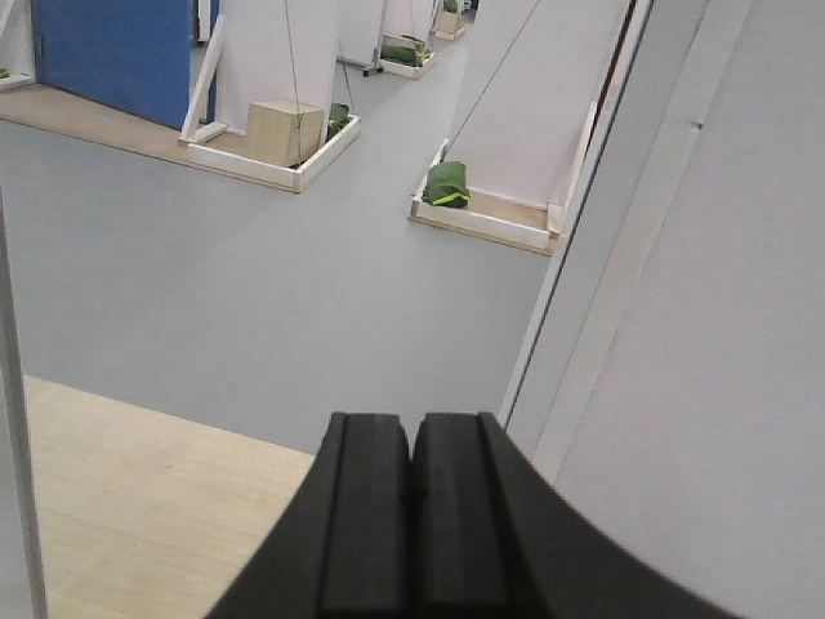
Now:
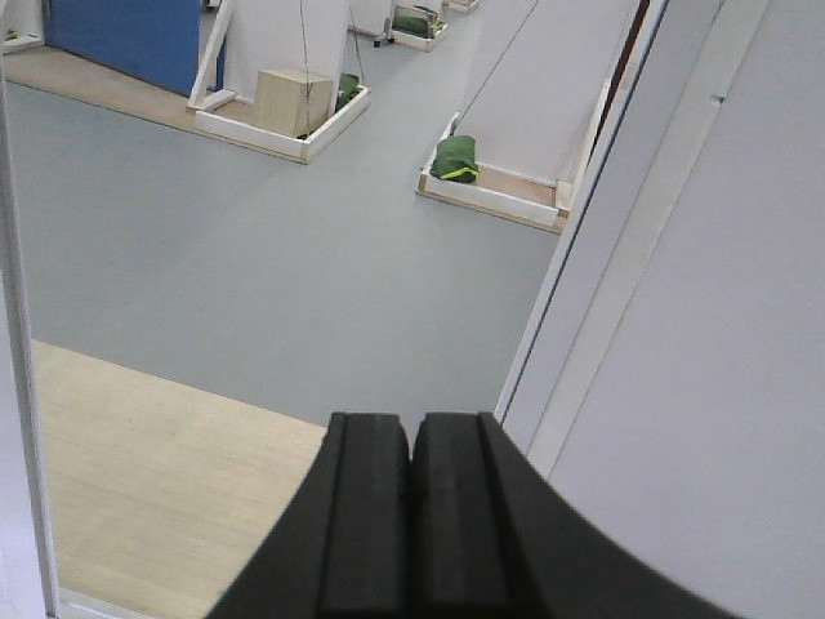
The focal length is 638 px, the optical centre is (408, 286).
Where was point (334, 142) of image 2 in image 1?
[326, 171]
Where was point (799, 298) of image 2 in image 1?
[788, 315]
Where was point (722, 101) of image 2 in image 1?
[701, 127]
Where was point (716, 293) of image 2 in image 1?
[705, 312]
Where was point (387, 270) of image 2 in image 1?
[381, 296]
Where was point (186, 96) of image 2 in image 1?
[178, 129]
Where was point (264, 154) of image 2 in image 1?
[257, 184]
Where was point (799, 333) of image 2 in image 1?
[789, 349]
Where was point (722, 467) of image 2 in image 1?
[720, 486]
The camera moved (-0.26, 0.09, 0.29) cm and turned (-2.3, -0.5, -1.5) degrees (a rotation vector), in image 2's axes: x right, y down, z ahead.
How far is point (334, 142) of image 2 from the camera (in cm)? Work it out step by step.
Same point in image 1: (326, 171)
Lens distortion: small
Without the rotation = (326, 171) rotated by (2.3, 0.5, 1.5) degrees = (334, 142)
Shift in x = 334 - 334 = 0 px, too small to triangulate
Depth: about 307.4 cm
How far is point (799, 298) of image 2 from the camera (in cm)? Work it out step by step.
Same point in image 1: (788, 315)
Lens distortion: small
Without the rotation = (788, 315) rotated by (2.3, 0.5, 1.5) degrees = (795, 300)
Shift in x = 795 - 799 = -4 px, too small to triangulate
Depth: about 50.5 cm
